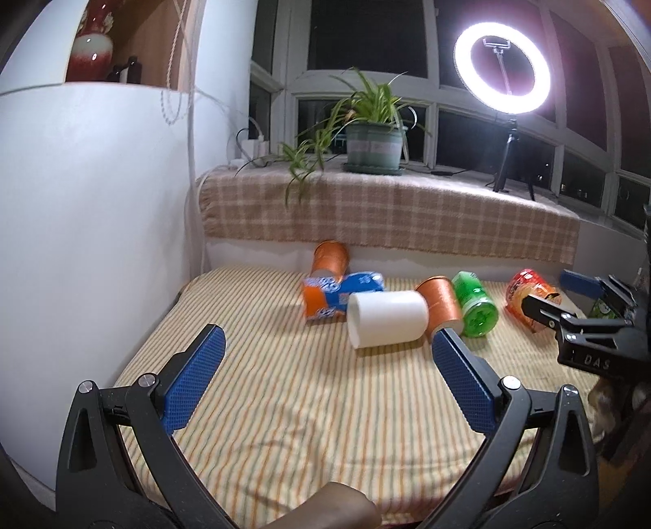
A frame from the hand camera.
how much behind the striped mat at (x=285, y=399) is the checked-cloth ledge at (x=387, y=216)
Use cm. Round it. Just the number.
22
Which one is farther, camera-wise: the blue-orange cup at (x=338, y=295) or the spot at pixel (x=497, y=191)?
spot at pixel (x=497, y=191)
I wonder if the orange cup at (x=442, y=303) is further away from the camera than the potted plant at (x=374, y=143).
No
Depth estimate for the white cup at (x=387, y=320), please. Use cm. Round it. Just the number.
29
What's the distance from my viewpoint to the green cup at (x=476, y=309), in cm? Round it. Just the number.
31
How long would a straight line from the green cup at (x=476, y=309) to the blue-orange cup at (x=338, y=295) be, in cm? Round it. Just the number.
20
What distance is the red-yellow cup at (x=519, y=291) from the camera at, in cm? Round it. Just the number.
34
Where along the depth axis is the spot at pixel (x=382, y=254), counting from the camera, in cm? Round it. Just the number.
49
